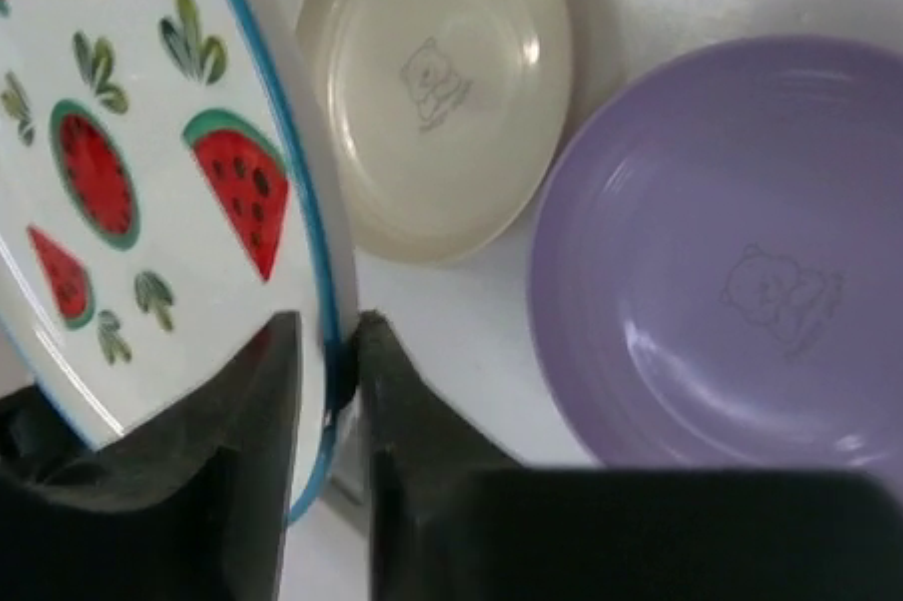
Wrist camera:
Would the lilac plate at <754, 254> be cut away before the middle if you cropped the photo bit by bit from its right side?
Yes
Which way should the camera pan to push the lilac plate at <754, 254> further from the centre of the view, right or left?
Left
